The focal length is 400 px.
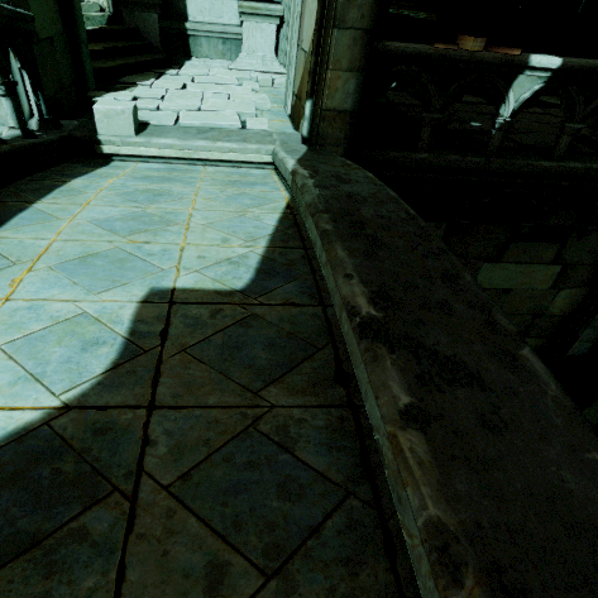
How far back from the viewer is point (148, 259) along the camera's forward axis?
107 inches

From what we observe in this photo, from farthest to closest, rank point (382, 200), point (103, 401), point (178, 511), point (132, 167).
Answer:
point (132, 167)
point (382, 200)
point (103, 401)
point (178, 511)

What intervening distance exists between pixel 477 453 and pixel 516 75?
234 inches

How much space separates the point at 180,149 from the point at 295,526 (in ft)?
16.8

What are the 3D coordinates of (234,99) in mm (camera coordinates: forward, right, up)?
(7265, -1144, 3429)

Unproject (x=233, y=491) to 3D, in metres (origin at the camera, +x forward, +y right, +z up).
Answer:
(1.46, -0.25, -0.73)

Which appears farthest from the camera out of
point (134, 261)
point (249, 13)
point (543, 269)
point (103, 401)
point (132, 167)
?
point (249, 13)

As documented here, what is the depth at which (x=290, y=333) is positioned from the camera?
224cm

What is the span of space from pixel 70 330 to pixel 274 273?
1304 millimetres

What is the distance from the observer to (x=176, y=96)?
7.09m

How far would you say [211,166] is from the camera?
5679 millimetres

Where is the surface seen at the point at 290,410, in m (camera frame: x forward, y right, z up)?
(1.80, -0.04, -0.51)

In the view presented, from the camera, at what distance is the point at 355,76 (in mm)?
5243

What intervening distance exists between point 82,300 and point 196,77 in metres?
7.85

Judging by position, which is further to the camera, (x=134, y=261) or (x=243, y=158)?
(x=243, y=158)

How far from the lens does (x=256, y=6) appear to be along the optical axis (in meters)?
9.18

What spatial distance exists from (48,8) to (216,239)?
16.8 ft

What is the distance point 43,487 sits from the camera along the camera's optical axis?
1363 mm

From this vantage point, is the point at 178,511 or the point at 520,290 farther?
the point at 520,290

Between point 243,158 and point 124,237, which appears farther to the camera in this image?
point 243,158

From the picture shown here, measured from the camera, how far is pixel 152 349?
1993 millimetres

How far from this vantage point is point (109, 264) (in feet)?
8.52

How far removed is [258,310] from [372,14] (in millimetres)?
4237
